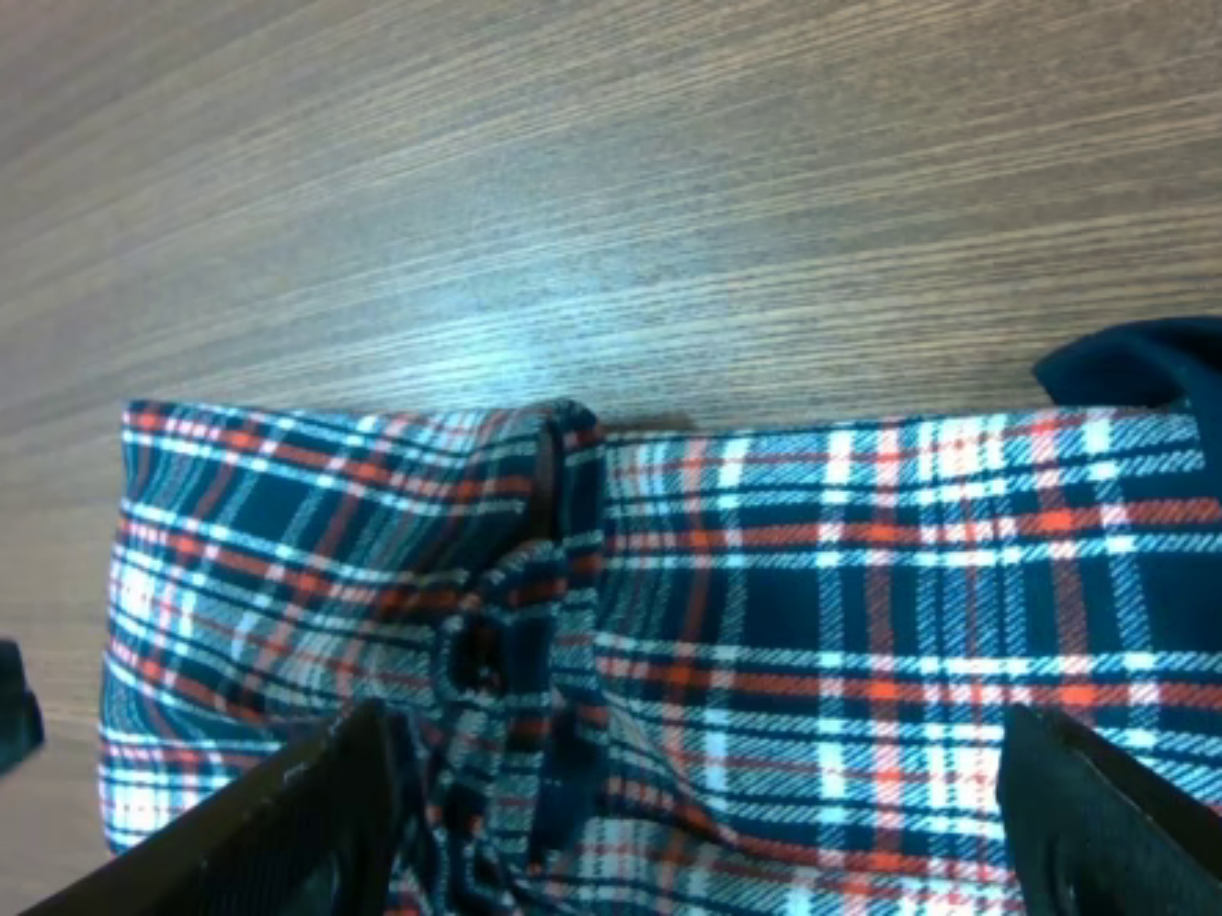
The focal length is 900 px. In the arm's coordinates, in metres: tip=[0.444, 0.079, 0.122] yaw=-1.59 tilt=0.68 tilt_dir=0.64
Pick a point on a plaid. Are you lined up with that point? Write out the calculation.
Plaid: pixel (895, 586)
Where the gripper would land if lowered vertically: (950, 619)
Offset right in the image ≈ -0.012 m
Offset up in the image ≈ 0.007 m
Image right, in the arm's axes = (cos(yaw), sin(yaw)) = (cos(-1.59), sin(-1.59)) = (-0.019, -1.000)
Image up, in the arm's axes = (-sin(yaw), cos(yaw)) = (1.000, -0.019)
Move = offset right × image right + offset up × image up = -0.012 × (-0.019, -1.000) + 0.007 × (1.000, -0.019) = (0.007, 0.012) m
Goal = tip + move = (0.444, 0.079) + (0.007, 0.012) = (0.451, 0.091) m
Distance to move = √(0.007² + 0.012²) = 0.014 m
Lined up (within 0.02 m)? 0.014 < 0.02, so yes
